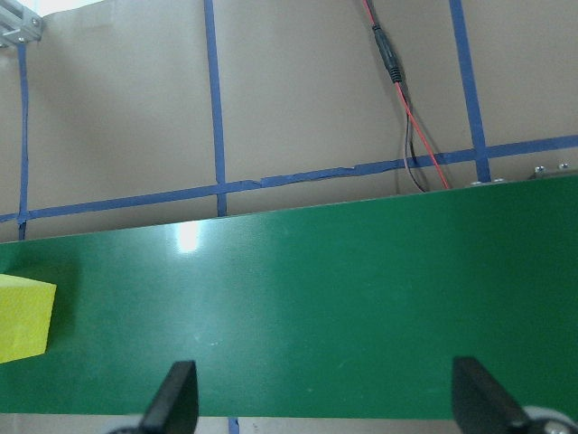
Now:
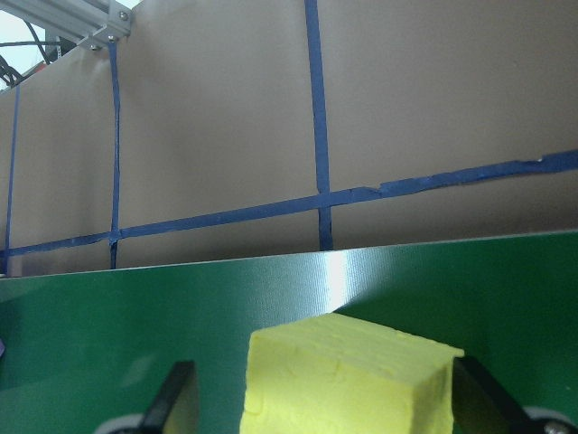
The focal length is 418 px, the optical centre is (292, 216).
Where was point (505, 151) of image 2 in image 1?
[335, 161]
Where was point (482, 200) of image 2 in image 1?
[322, 190]
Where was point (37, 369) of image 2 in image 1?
out of view
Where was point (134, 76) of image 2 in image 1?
[44, 76]
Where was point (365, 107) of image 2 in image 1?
[251, 126]
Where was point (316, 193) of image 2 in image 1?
[215, 183]
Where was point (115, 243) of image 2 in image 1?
[23, 223]
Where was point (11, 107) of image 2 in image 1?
out of view
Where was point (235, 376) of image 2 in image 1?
[162, 304]
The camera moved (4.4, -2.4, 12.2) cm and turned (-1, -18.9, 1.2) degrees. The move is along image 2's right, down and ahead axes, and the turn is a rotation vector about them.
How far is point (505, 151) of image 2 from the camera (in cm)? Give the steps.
Same point in image 1: (335, 161)
Lens distortion: small
Corrected for the turn = (335, 161) rotated by (1, 18.9, -1.2) degrees = (484, 145)
Disparity in x = 484 − 505 = -21 px
Pixels from centre = 484 − 292 = 192 px
Depth = (focal length × move right − pixels from centre × move ahead) ÷ disparity = (418 × 4.4 − 192 × 12.2) ÷ (-21) = (1839.2 − 2342.4) ÷ (-21) = -503.2 ÷ (-21) = 24.0 cm
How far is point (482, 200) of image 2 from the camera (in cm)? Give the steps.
Same point in image 1: (322, 190)
Lens distortion: small
Corrected for the turn = (322, 190) rotated by (1, 18.9, -1.2) degrees = (469, 178)
Disparity in y = 178 − 200 = -22 px
Pixels from centre = 178 − 216 = -38 px
Depth = (focal length × move down − pixels from centre × move ahead) ÷ disparity = (418 × (-2.4) − (-38) × 12.2) ÷ (-22) = (-1003.2 − (-463.6)) ÷ (-22) = -539.6 ÷ (-22) = 24.5 cm
